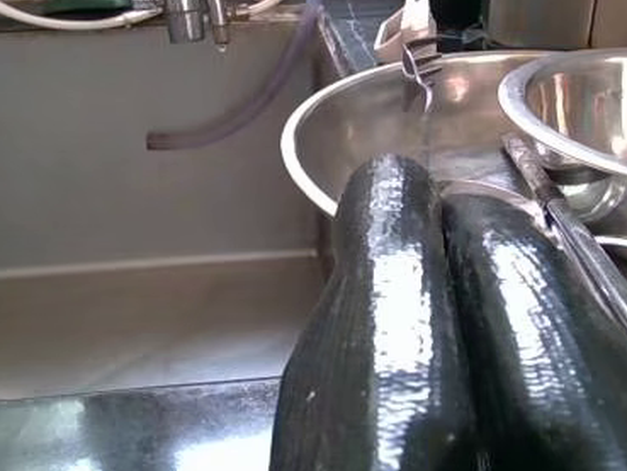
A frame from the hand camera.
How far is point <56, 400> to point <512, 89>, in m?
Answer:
0.152 m
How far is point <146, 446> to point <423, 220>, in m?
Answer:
0.088 m
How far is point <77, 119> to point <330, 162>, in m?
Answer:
0.385 m
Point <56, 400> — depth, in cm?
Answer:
15.3 cm
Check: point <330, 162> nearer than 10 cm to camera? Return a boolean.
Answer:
false
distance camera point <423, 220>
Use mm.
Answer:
79 mm
